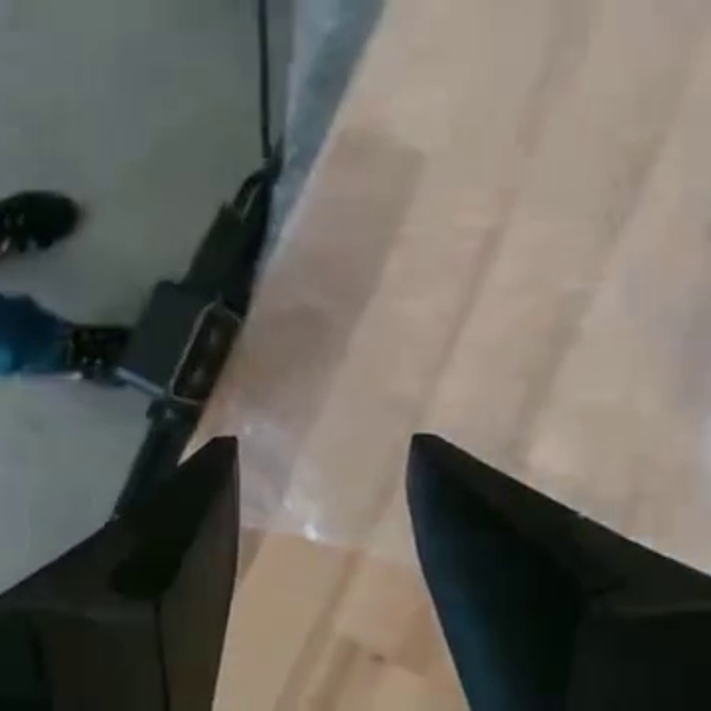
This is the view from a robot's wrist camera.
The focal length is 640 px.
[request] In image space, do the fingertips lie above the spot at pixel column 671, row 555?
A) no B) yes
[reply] B
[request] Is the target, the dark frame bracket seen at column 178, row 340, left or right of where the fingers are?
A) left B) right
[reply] A
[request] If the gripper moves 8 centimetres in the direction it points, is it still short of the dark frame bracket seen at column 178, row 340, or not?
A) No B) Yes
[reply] B
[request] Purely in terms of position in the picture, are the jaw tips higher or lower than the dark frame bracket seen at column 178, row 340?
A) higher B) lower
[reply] B
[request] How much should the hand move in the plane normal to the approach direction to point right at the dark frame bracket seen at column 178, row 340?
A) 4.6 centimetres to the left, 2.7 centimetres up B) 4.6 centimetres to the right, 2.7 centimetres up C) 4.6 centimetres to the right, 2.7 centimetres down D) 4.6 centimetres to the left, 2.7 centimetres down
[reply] D
